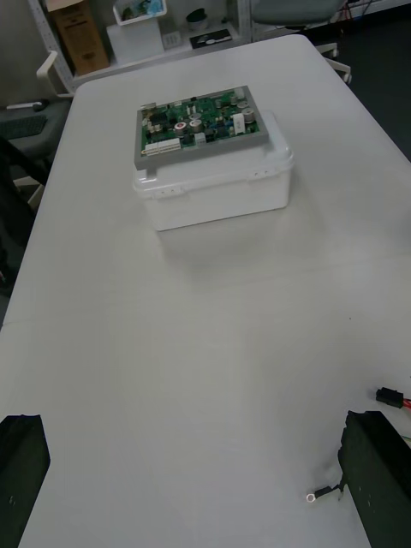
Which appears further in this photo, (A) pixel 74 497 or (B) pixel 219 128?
(B) pixel 219 128

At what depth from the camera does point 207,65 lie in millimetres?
1063

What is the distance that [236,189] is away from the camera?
1.710ft

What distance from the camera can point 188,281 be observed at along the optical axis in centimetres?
52.6

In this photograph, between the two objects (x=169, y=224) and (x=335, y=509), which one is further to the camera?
(x=169, y=224)

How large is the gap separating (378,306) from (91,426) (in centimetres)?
39.9

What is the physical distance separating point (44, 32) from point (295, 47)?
2.082 metres

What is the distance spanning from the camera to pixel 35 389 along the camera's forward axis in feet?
1.493

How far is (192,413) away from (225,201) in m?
0.319

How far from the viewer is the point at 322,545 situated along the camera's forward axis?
304 mm

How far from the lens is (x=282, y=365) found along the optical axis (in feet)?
1.367

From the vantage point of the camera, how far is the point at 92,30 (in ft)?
7.691

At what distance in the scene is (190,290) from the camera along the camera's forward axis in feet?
1.688

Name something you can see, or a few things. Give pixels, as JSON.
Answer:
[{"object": "small ring lug", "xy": [313, 497]}]

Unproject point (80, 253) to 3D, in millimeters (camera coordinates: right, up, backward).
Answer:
(-221, 35, -609)

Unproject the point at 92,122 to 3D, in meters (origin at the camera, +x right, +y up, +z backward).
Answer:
(-0.314, 0.426, -0.946)

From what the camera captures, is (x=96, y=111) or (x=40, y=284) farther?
(x=96, y=111)

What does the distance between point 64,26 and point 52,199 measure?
2.292m
